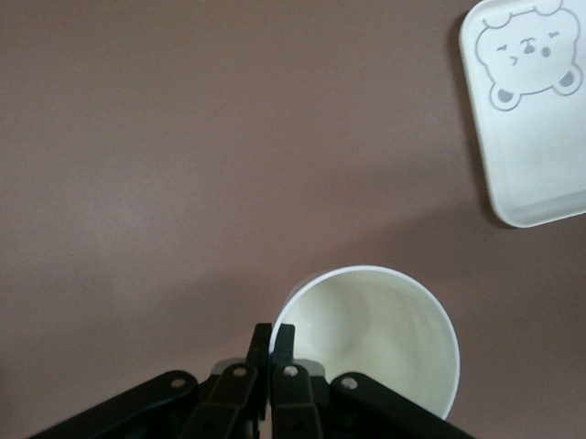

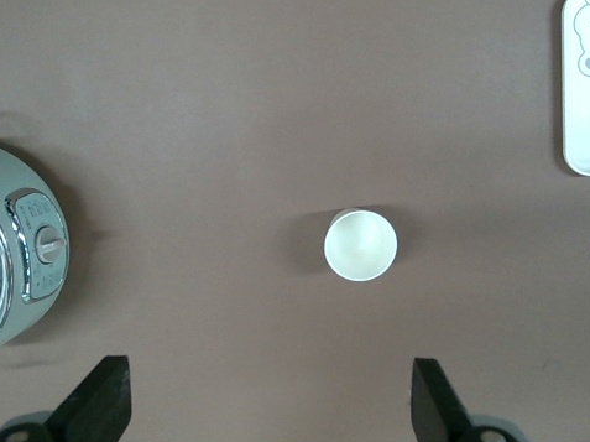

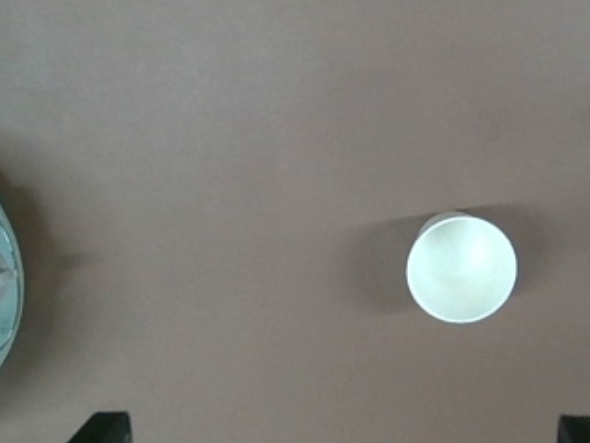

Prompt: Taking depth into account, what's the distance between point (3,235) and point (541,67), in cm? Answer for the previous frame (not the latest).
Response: ~61.5 centimetres.

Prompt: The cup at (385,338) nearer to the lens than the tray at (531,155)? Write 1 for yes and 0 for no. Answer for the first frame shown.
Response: 1

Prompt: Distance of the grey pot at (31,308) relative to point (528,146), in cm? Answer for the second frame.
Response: ~60.3 centimetres.

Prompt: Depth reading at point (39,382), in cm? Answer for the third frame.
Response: ~64.8 centimetres.

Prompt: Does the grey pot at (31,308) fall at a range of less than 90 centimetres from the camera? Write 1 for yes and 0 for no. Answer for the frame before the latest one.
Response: 1

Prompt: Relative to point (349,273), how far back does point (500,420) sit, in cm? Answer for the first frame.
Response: ~16.3 centimetres.

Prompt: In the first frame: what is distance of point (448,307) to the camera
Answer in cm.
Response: ~36.7 centimetres.

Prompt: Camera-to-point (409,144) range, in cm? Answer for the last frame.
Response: ~57.0 centimetres.

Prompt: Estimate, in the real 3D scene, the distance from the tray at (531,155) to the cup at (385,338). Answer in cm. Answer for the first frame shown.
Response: ~27.1 centimetres.

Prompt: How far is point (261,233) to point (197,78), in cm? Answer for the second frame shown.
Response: ~20.1 centimetres.

